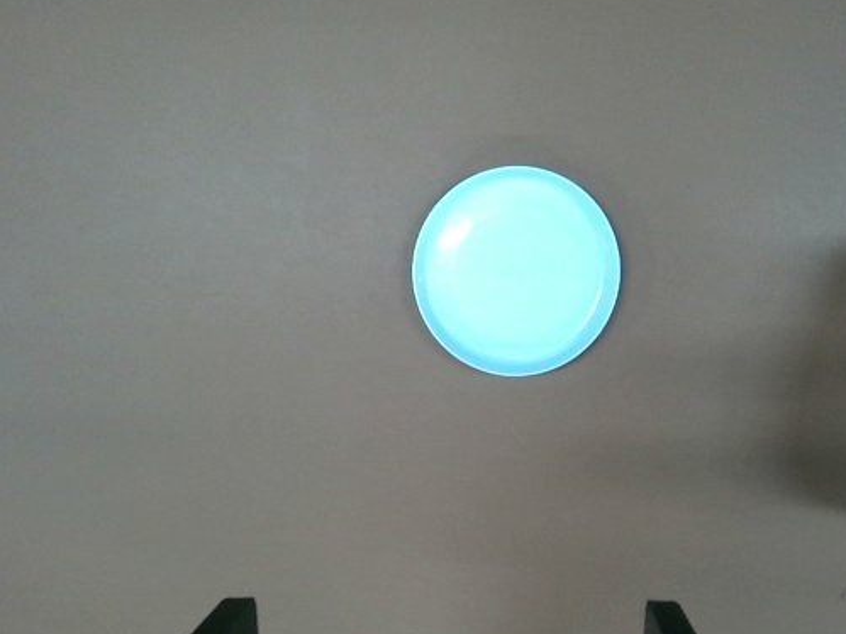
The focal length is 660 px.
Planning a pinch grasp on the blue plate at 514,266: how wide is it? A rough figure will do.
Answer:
7 inches
